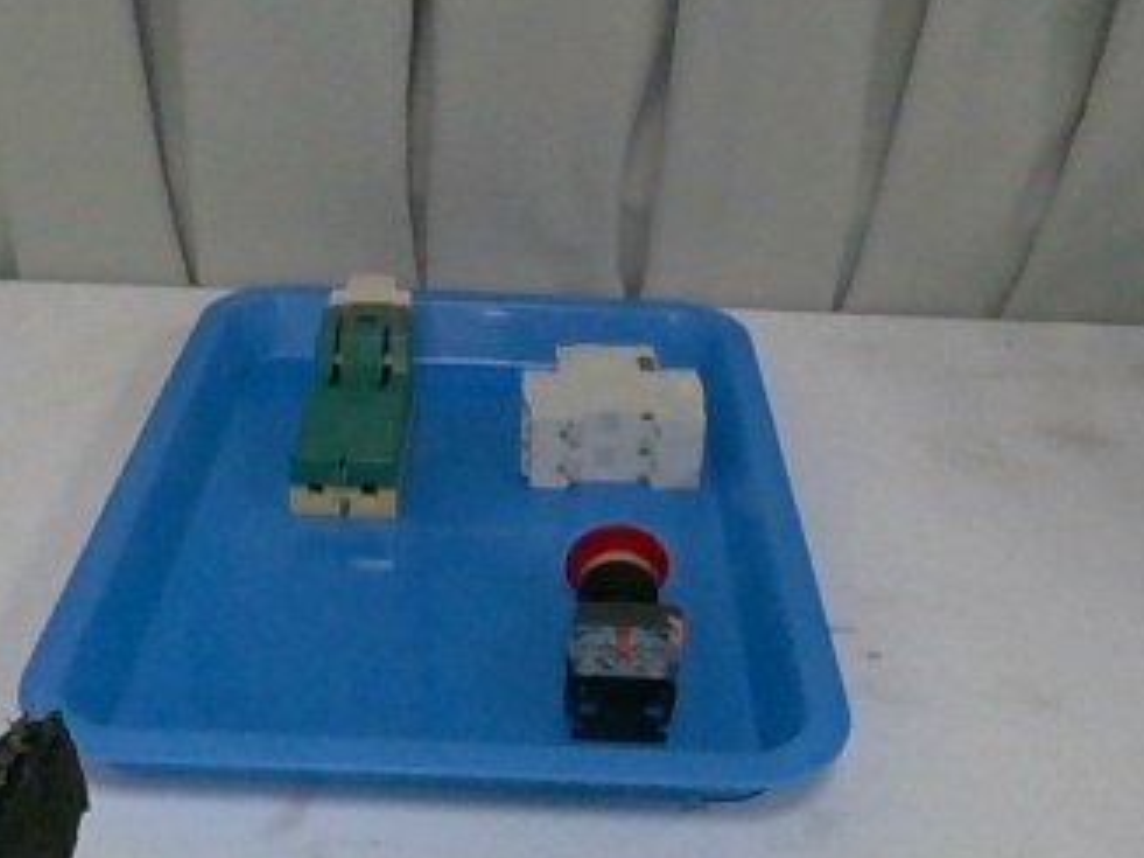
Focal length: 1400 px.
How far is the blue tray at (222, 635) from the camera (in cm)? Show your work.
Physical size: about 26.4 cm
Edge pixels: (101, 516), (811, 556)
Size in pixels = sqrt((811 - 101)^2 + (556 - 516)^2) = 711 px
Distance = focal length * physical size / size in pixels = 1400 * 26.4 / 711 = 52.0 cm
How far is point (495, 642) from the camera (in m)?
0.516
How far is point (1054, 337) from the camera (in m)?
0.747
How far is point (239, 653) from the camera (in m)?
0.507
